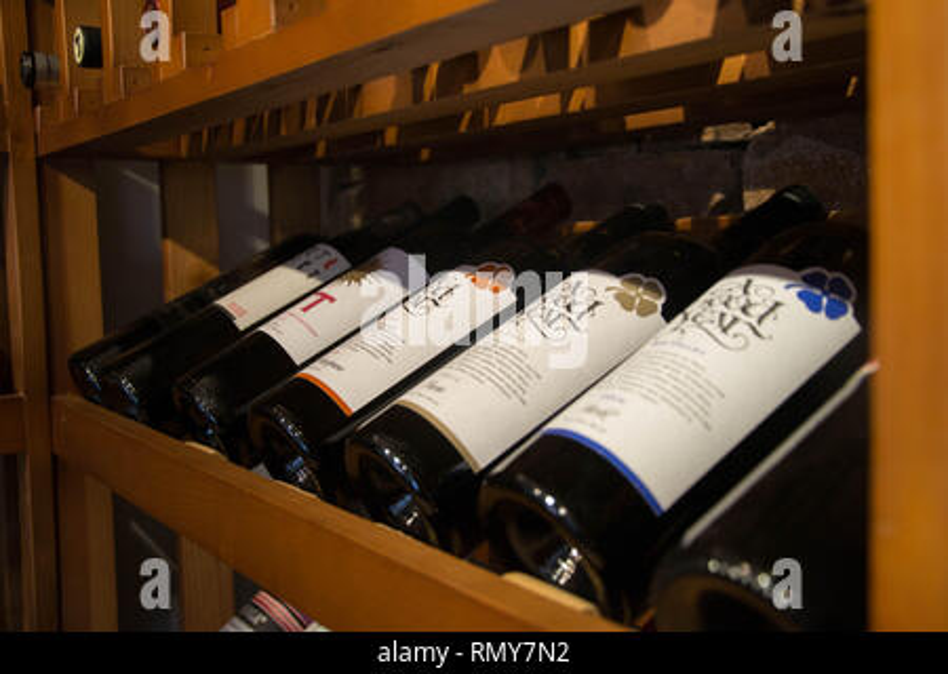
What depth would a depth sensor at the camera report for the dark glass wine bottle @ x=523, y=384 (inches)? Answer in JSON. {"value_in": 21.9}
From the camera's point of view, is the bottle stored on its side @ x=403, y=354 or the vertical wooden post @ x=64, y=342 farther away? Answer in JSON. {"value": "vertical wooden post"}
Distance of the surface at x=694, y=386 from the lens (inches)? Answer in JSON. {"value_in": 19.2}
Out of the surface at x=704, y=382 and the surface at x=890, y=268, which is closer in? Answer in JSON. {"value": "surface at x=890, y=268"}
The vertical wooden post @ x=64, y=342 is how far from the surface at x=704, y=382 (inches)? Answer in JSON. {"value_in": 28.6}
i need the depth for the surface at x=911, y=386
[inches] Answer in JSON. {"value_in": 14.0}
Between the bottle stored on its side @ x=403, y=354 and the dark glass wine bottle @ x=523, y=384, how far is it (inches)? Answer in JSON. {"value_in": 4.2}
